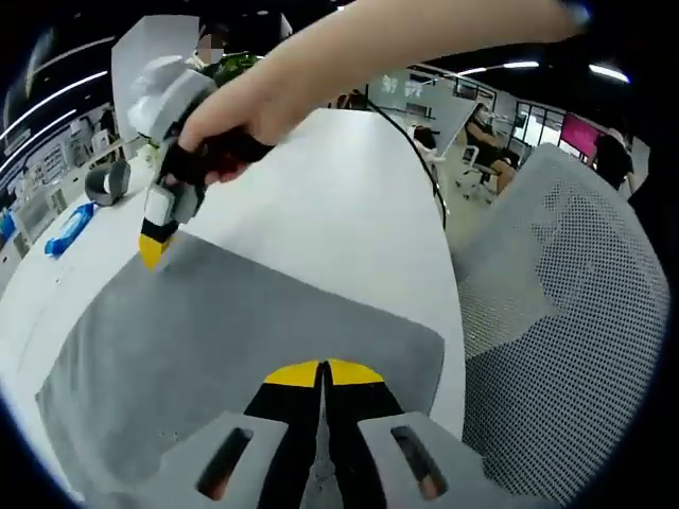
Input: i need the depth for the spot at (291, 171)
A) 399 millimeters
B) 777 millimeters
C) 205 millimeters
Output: A
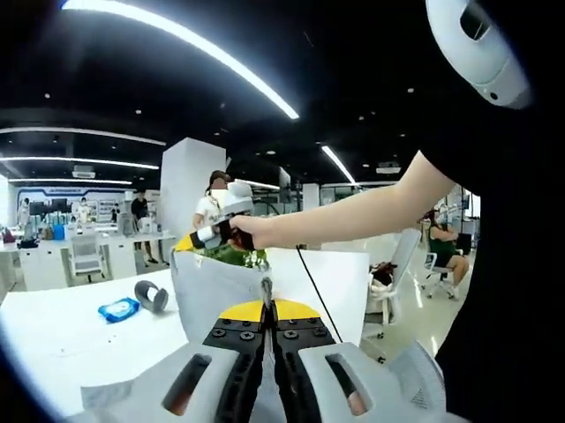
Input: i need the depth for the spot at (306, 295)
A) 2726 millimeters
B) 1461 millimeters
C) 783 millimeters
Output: C
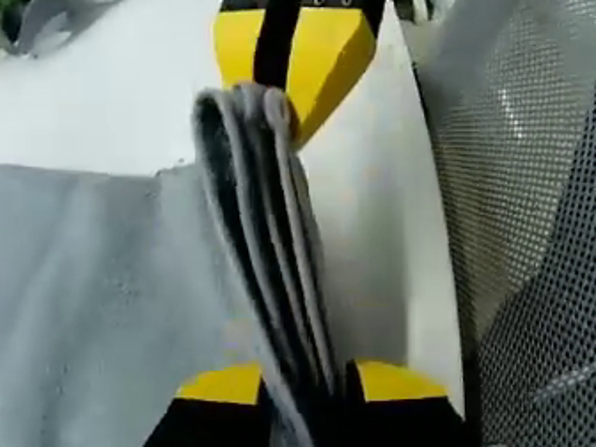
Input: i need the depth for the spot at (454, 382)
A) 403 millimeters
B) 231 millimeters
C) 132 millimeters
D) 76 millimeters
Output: C
